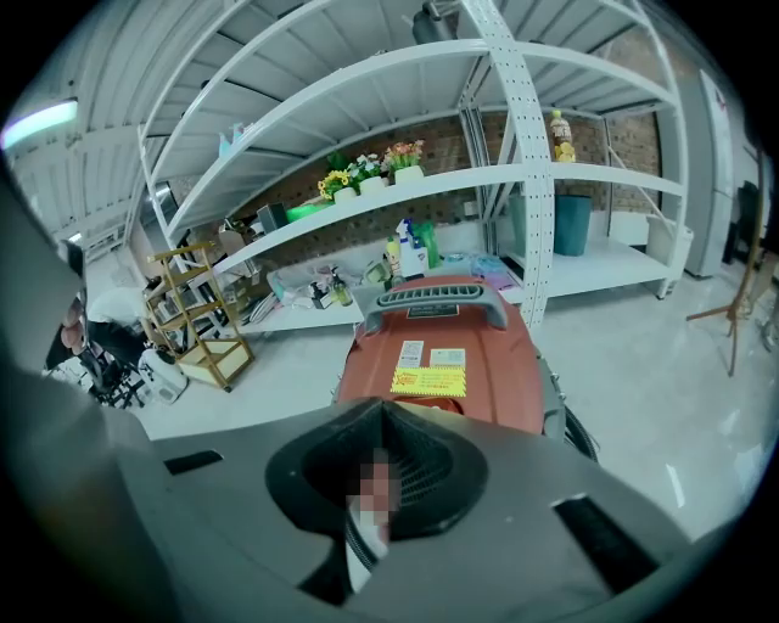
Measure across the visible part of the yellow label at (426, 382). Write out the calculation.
True span ≈ 6.3 cm
Edge pixels: (392, 382), (465, 382)
Span in the image = 465 - 392 = 73 px
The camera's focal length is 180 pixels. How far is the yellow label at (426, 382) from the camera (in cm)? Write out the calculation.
Distance = focal length × true span / span in the image = 180 × 6.3 / 73 = 15.5 cm
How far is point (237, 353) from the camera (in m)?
0.975
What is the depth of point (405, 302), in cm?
17.7
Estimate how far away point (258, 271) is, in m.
1.286
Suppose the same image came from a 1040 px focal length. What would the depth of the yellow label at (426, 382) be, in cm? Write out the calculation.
Distance = focal length × true span / span in the image = 1040 × 6.3 / 73 = 89.8 cm
